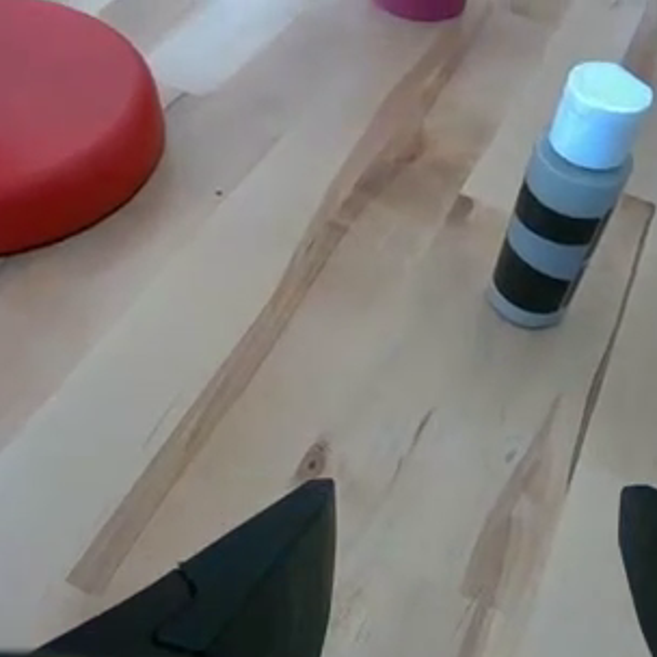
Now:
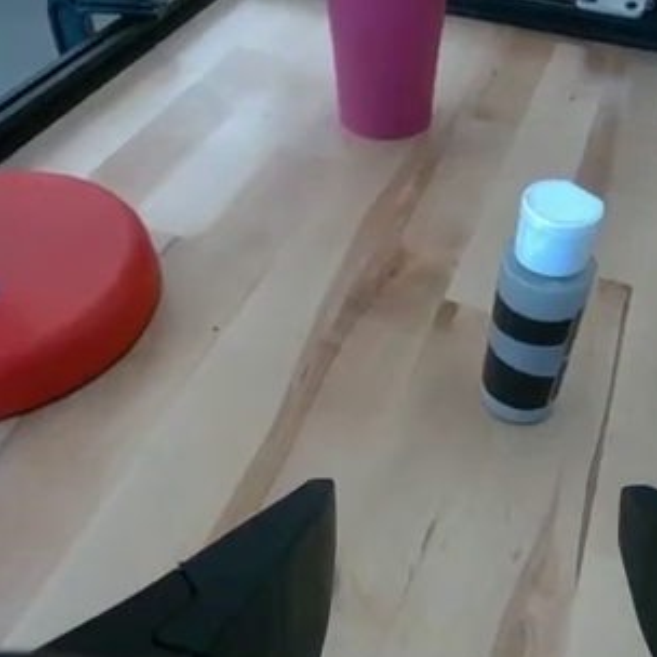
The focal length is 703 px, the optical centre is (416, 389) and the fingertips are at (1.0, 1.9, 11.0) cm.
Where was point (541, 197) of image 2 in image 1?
[591, 74]
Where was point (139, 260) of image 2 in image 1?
[143, 110]
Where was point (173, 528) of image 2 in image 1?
[162, 387]
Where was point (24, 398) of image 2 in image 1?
[11, 239]
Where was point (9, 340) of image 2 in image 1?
out of view
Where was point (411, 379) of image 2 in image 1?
[418, 272]
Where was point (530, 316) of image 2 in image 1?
[557, 210]
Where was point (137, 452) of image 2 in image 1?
[127, 308]
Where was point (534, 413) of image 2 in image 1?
[544, 318]
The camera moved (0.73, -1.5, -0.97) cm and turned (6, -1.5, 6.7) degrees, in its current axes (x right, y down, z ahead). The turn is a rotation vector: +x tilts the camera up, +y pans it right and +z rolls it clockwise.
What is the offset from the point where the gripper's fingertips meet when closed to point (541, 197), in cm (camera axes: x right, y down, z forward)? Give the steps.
Match in image 1: (591, 74)
Lens distortion: small
Corrected for the turn = (591, 74) rotated by (-6, 1.5, -6.7) degrees = (570, 139)
Disparity in y = 139 - 197 = -58 px
Pixels from centre = 139 - 389 = -250 px
Depth = (focal length * move down - pixels from centre * move ahead) / disparity = (703 * (-1.5) - (-250) * (-0.97)) / (-58) = (-1054.5 - 242.5) / (-58) = -1297 / (-58) = 22.4 cm
Right of the camera = (x - centre x) * depth / focal length = (541 - 416) * 22.4 / 703 = 4.0 cm
Down from the camera = (y - centre y) * depth / focal length = (197 - 389) * 22.4 / 703 = -6.1 cm
From the fingertips = (right, down, depth) - fingertips = (4.0, -6.1, 22.4) - (1.0, 1.9, 11.0) = (3.0, -8.0, 11.4) cm
If I closed now, would that point be between the fingertips? no
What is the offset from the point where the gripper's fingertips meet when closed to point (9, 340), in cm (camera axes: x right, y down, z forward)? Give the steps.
Match in image 1: out of view, so can't triangulate
Depth ~ 27.5 cm
Right of the camera ~ -16.1 cm
Down from the camera ~ -1.9 cm
From the fingertips = (right, down, depth) - fingertips = (-16.1, -1.9, 27.5) - (1.0, 1.9, 11.0) = (-17.1, -3.8, 16.5) cm
If I closed now, would that point be between the fingertips? no
